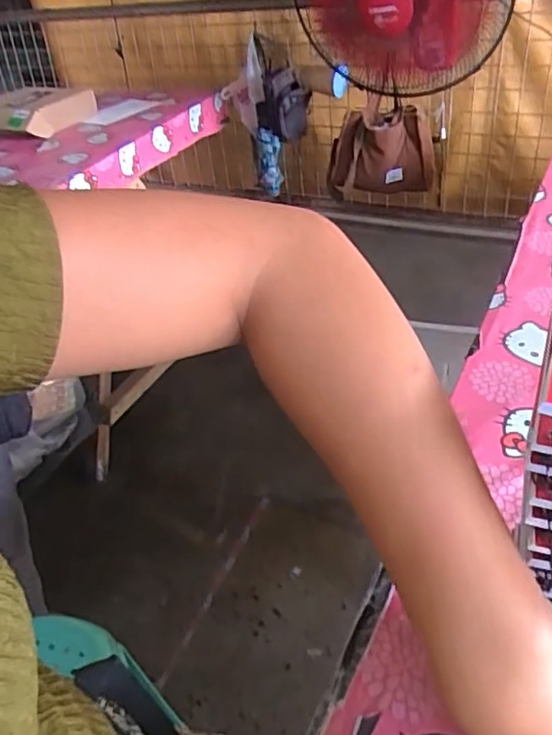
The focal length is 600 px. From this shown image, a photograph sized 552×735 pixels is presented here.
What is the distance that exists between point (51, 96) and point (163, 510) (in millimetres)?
1242

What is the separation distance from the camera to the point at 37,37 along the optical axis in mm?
2083

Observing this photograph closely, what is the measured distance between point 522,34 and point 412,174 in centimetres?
41.1

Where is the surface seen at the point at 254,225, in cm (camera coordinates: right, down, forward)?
(-1.0, -6.6, 27.7)

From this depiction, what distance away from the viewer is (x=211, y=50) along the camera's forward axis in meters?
1.784

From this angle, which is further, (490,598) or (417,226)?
(417,226)

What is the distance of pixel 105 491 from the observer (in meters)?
1.708

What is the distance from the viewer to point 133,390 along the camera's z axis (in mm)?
1665

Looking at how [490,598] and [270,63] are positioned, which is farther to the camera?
[270,63]

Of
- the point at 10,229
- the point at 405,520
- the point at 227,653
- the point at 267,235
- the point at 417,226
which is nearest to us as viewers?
the point at 10,229

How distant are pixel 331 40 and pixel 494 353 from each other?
1.226 m

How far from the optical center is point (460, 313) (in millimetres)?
1779

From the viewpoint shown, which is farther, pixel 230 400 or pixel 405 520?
pixel 230 400

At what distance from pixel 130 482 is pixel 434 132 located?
127.0 cm

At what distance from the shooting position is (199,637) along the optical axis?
140.1 centimetres

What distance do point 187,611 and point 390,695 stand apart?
1.139m

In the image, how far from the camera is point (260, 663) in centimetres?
133.2

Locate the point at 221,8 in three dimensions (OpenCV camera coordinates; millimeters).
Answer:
(-154, -1026, 1655)

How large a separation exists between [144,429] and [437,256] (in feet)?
3.254

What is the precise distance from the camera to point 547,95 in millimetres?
1403

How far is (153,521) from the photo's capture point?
165.4cm

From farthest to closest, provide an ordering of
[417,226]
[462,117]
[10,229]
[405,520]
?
[417,226] > [462,117] > [405,520] > [10,229]

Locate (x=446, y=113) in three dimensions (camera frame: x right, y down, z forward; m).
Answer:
(0.434, -0.646, 1.501)
